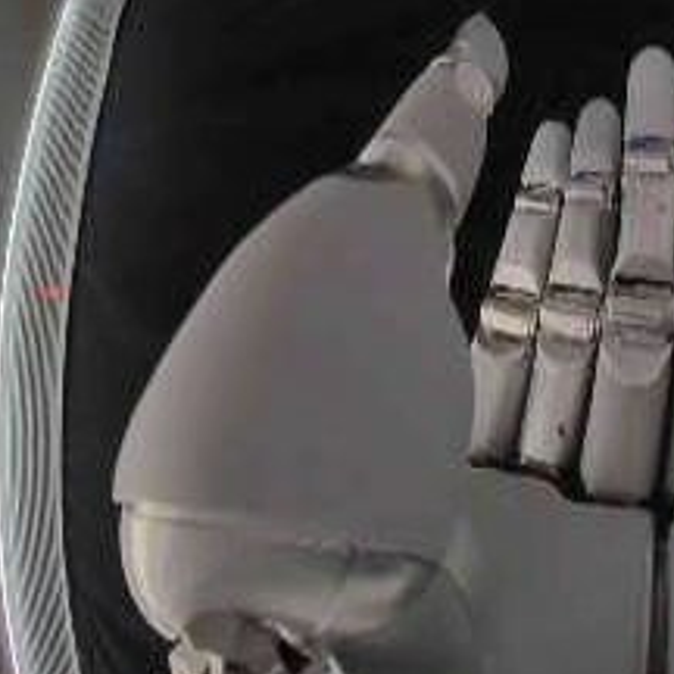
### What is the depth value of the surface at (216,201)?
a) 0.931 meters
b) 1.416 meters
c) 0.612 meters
a)

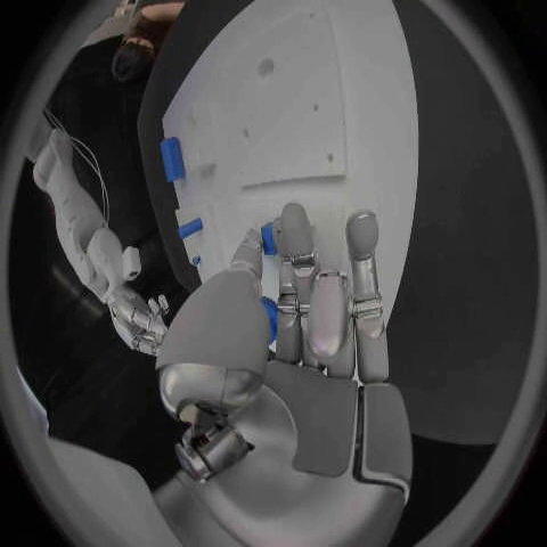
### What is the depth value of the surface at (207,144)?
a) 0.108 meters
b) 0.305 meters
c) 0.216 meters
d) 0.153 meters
d)

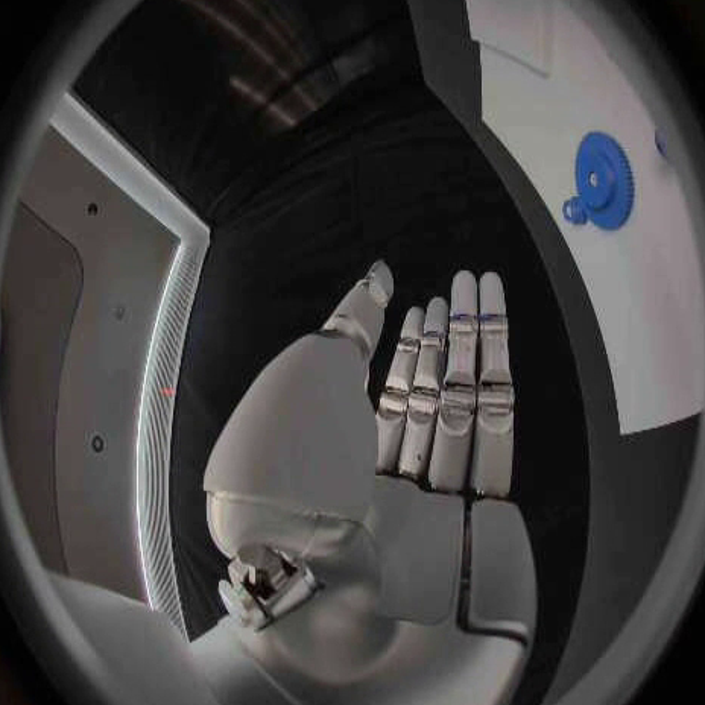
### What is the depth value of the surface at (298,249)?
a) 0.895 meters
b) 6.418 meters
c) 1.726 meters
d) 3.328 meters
a)

